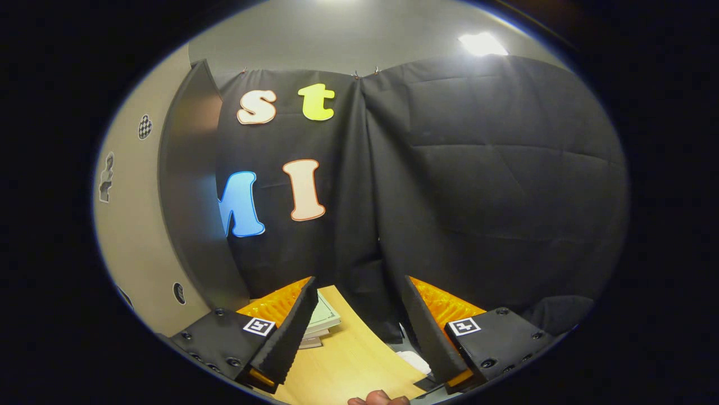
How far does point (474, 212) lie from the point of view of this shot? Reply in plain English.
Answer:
Looks like 0.544 meters.
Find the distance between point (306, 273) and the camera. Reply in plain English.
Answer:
About 0.808 meters.
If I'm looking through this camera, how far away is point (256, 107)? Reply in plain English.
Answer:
It's about 0.599 meters away.
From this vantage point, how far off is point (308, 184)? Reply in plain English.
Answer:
The depth is 0.790 meters.
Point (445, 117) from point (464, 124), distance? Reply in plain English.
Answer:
About 0.087 meters apart.
